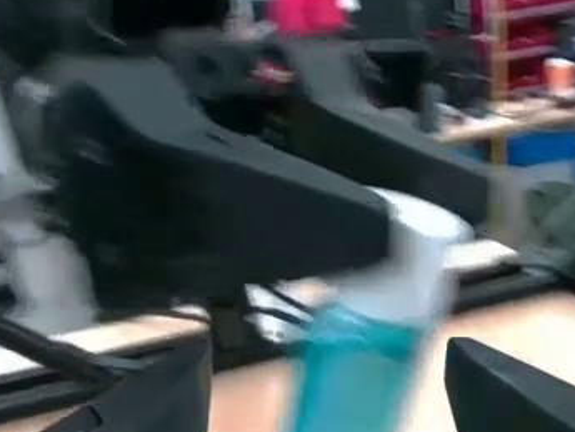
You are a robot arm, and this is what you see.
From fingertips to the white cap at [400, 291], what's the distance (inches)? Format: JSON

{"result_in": 0.8}

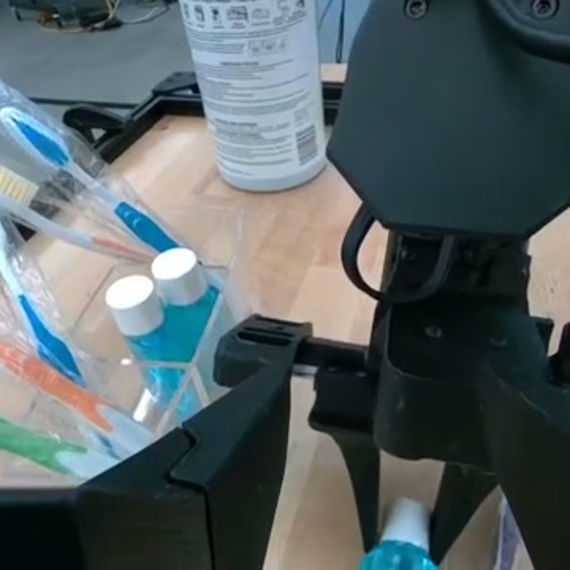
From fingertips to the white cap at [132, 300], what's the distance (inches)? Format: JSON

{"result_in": 6.5}

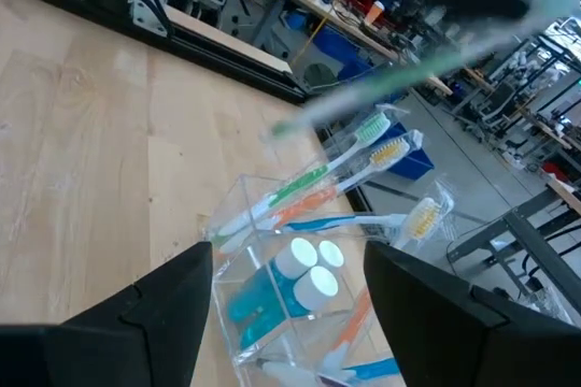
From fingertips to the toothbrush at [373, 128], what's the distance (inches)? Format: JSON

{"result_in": 7.5}

